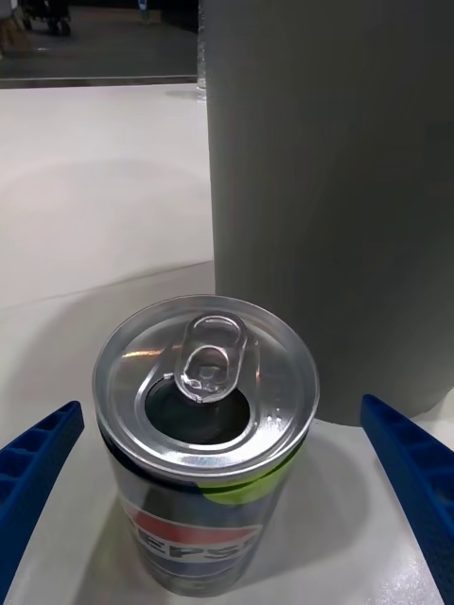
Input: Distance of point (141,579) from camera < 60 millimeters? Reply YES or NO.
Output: NO
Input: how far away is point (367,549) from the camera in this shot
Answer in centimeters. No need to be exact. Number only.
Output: 15
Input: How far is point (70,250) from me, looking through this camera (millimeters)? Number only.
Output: 291
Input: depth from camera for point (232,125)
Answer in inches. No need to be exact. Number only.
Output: 5
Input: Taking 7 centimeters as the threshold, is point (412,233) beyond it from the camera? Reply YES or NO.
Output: YES
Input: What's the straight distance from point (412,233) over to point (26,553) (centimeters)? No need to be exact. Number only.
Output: 18
